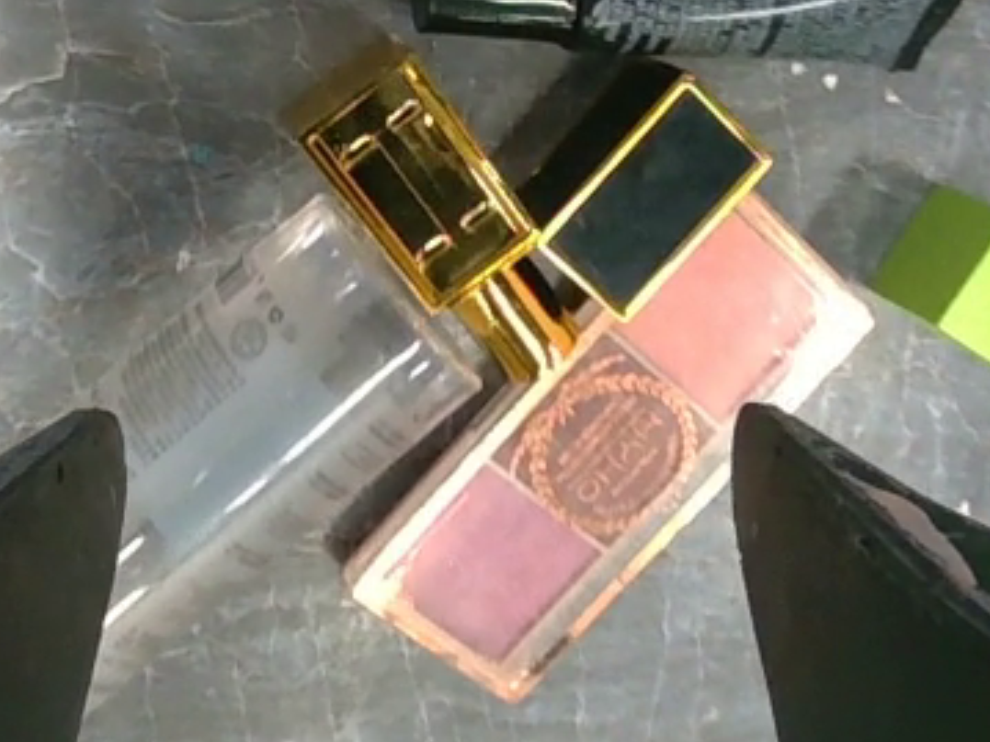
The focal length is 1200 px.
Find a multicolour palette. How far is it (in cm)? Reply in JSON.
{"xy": [586, 470], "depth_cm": 22.2}
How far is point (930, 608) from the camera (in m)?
0.089
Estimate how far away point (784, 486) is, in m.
0.126
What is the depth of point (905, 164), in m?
0.229
